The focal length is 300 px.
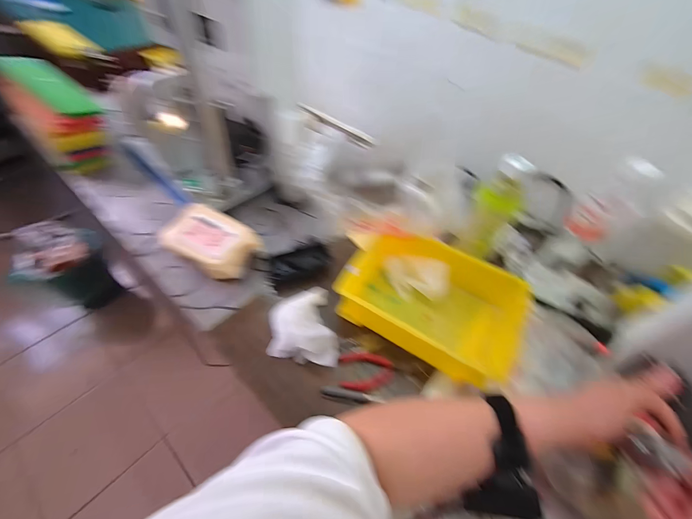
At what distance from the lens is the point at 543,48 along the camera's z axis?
0.505 meters

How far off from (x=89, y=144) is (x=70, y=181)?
0.291 ft

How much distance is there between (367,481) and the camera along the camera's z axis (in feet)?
0.746

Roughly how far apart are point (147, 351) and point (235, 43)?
3.473ft

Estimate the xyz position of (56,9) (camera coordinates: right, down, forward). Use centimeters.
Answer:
(-111.0, -95.9, 115.0)

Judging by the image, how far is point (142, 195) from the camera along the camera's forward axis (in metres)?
0.632

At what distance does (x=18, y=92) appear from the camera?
0.643 m

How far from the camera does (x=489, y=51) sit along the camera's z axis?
575 mm

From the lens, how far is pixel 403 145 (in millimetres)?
742

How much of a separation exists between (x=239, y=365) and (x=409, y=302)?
0.921 feet

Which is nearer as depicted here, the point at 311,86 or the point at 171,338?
the point at 311,86

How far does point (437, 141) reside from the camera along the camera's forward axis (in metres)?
0.696

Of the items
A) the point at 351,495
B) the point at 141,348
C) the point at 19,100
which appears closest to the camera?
the point at 351,495

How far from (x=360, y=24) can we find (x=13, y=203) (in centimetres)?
185.4

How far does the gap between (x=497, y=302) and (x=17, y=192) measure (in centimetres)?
214.8

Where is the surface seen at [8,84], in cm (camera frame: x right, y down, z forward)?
(-71.5, -37.0, 63.5)

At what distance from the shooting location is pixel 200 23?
47.8cm

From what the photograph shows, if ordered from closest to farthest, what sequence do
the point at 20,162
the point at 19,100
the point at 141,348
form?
the point at 19,100
the point at 141,348
the point at 20,162

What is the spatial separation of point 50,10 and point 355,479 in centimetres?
181.9

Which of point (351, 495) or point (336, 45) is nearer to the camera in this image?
point (351, 495)

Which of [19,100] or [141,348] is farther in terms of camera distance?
[141,348]

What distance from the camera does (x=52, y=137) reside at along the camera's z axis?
2.227 feet

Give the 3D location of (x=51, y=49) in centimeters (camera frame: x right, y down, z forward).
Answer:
(-90.9, -64.7, 92.5)
